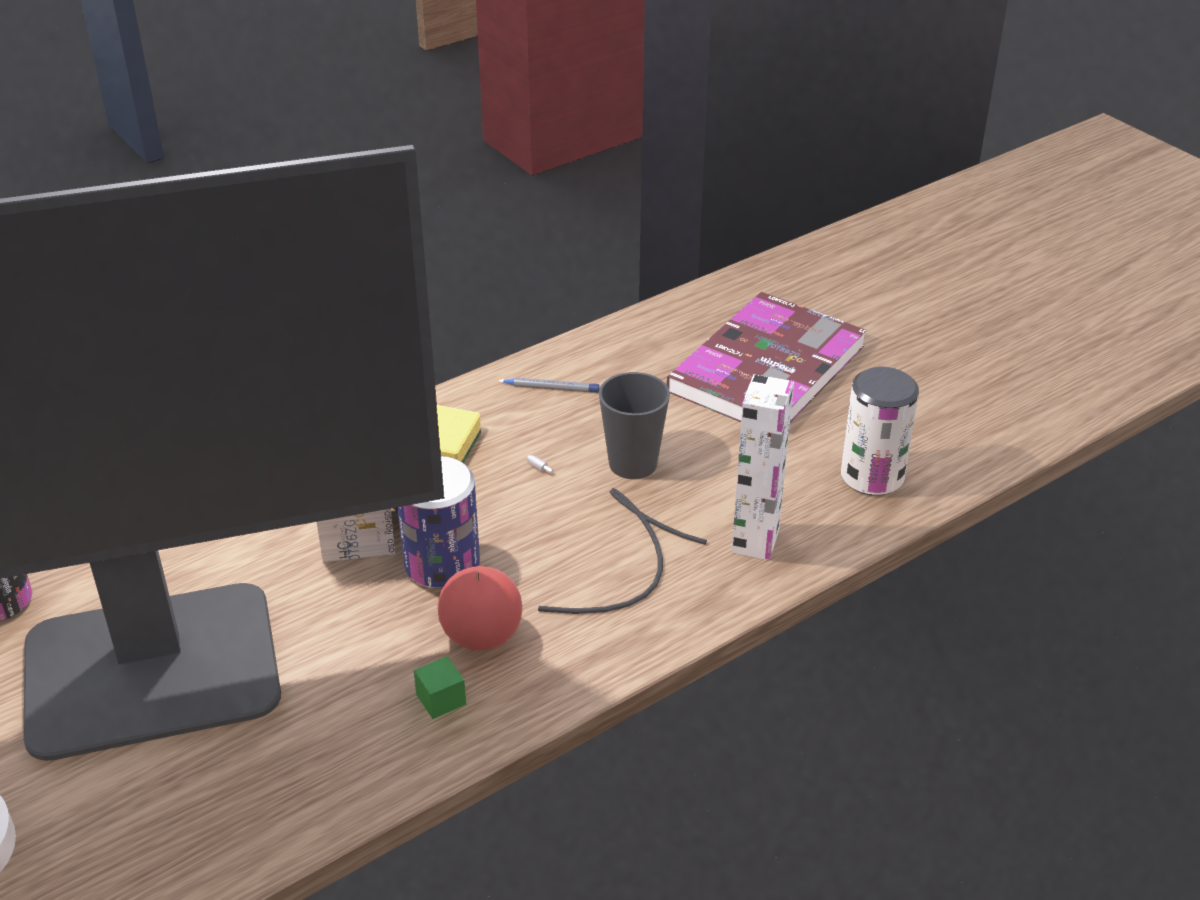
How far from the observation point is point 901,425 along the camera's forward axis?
152.9cm

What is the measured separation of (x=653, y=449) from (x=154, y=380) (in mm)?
557

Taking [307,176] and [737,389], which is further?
[737,389]

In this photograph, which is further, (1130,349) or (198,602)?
(1130,349)

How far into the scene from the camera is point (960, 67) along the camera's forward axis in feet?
8.755

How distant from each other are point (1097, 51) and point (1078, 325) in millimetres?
2832

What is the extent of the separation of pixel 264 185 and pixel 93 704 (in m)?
0.515

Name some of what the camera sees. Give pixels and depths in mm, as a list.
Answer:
- plug [539,464]: 1612 mm
- box [761,465]: 1441 mm

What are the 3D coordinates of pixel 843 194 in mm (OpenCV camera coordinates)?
(420, -441, 2660)

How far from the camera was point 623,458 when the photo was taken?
158.8 centimetres

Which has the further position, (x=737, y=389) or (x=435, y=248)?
(x=435, y=248)

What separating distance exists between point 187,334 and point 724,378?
69.0 cm

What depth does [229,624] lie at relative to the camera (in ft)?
4.696

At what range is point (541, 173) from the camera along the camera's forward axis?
12.498 ft

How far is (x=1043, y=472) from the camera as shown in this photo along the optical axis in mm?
1626

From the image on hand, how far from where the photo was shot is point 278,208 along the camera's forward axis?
3.755 feet

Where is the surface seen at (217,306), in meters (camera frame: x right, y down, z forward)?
(-0.293, -0.110, 1.181)

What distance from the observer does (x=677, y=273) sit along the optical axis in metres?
2.595
